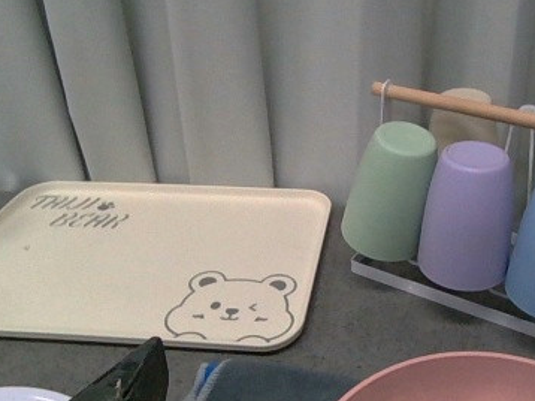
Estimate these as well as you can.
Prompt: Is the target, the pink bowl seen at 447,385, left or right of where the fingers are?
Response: right

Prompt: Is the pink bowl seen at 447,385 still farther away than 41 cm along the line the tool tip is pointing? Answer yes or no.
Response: no

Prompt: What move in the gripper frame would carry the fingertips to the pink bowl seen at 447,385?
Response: right by 5.1 cm; down by 20.0 cm; forward by 18.9 cm

